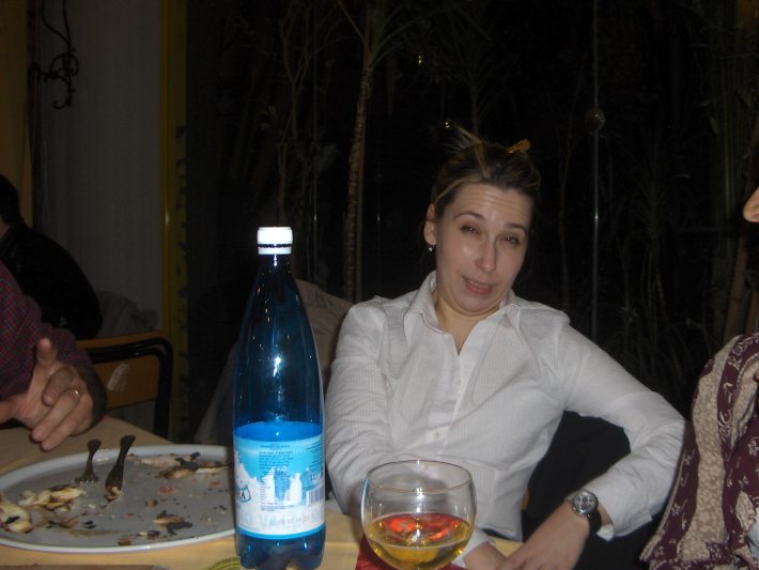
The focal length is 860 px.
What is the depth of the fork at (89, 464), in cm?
104.0
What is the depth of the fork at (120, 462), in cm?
102.5
